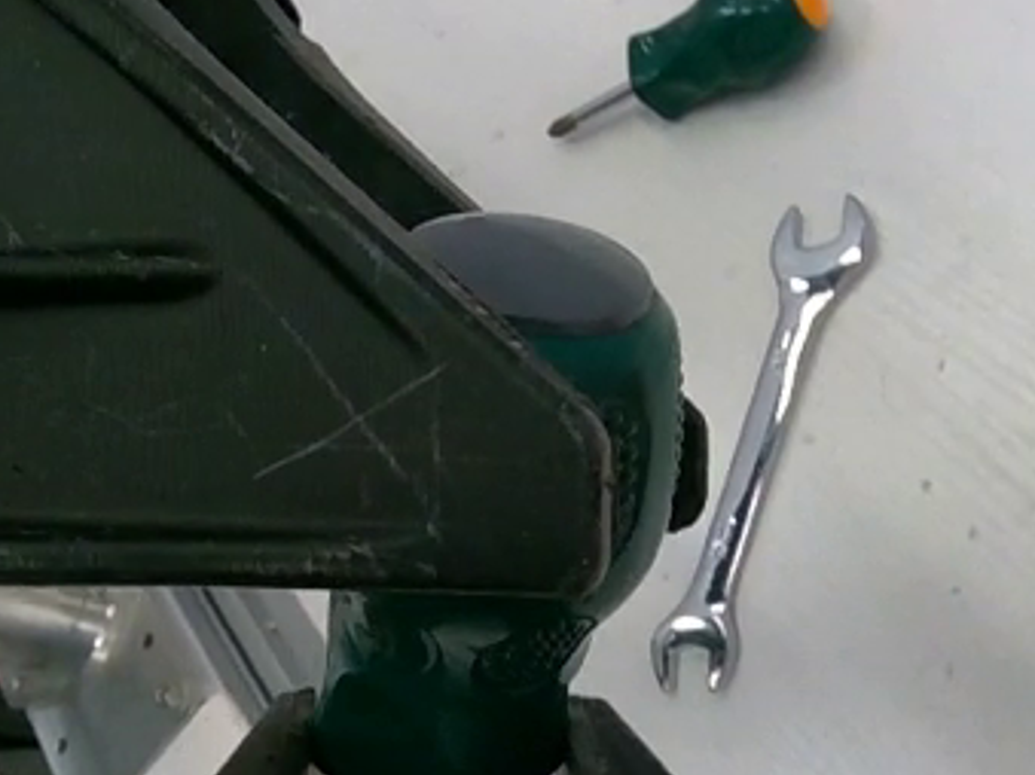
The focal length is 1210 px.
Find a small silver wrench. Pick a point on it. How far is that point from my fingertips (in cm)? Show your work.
Where the fingertips would meet: at (435, 728), depth ≈ 14.9 cm
Small silver wrench: at (813, 273), depth ≈ 34.5 cm
Ahead = object depth − fingertip depth = 34.5 − 14.9 = 19.6 cm
Right of the fingertips ≈ 10.6 cm
Down from the fingertips ≈ -10.0 cm
Distance = √(ahead² + right² + down²) = √(19.6² + 10.6² + (-10.0)²) = 24.4 cm
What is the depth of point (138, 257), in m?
0.093
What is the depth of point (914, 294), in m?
0.329
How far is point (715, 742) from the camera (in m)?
0.331
